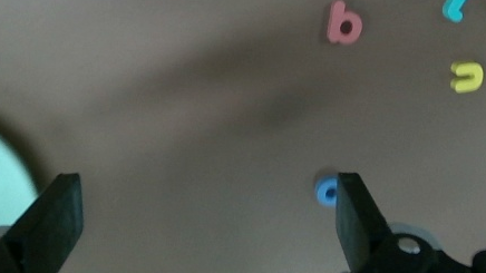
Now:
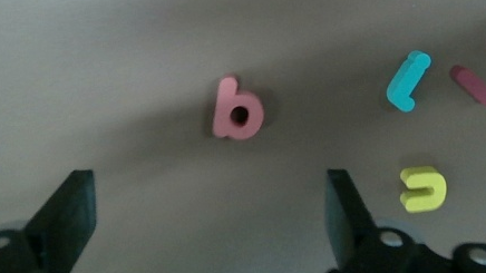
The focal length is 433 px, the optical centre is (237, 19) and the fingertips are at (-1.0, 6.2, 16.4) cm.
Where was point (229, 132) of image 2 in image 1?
[339, 38]
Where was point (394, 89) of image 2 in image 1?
[448, 6]
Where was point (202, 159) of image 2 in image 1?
[319, 59]
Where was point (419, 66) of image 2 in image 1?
out of view
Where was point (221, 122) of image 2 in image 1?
[333, 32]
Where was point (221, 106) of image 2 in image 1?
[333, 21]
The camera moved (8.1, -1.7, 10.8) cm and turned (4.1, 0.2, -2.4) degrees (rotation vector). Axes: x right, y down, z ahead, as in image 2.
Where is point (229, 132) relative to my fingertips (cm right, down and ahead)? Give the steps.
In image 1: (339, 38)
Lens distortion: small
Corrected for the turn = (339, 38) rotated by (-4.1, -0.2, 2.4) degrees = (336, 73)
Shift in x = 336 − 229 = 107 px
Pixels from centre = 336 − 237 = 99 px
Depth = (focal length × move right − pixels from centre × move ahead) ÷ shift = (433 × 8.1 − 99 × 10.8) ÷ 107 = (3507.3 − 1069.2) ÷ 107 = 2438.1 ÷ 107 = 22.8 cm
Right of the camera = (x − centre x) × depth ÷ focal length = (229 − 237) × 22.8 ÷ 433 = -0.4 cm
Down from the camera = (y − centre y) × depth ÷ focal length = (132 − 19) × 22.8 ÷ 433 = 6.0 cm
Offset = (right, down, depth) − fingertips = (-0.4, 6.0, 22.8) − (-1.0, 6.2, 16.4) = (0.6, -0.2, 6.4) cm
Between the fingers? no
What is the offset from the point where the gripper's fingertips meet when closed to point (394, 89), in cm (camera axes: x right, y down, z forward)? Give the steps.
In image 1: (448, 6)
Lens distortion: small
Corrected for the turn = (448, 6) rotated by (-4.1, -0.2, 2.4) degrees = (446, 46)
Shift in x = 446 − 394 = 52 px
Pixels from centre = 446 − 237 = 209 px
Depth = (focal length × move right − pixels from centre × move ahead) ÷ shift = (433 × 8.1 − 209 × 10.8) ÷ 52 = (3507.3 − 2257.2) ÷ 52 = 1250.1 ÷ 52 = 24.0 cm
Right of the camera = (x − centre x) × depth ÷ focal length = (394 − 237) × 24.0 ÷ 433 = 8.7 cm
Down from the camera = (y − centre y) × depth ÷ focal length = (89 − 19) × 24.0 ÷ 433 = 3.9 cm
Offset = (right, down, depth) − fingertips = (8.7, 3.9, 24.0) − (-1.0, 6.2, 16.4) = (9.7, -2.3, 7.6) cm
Between the fingers? no
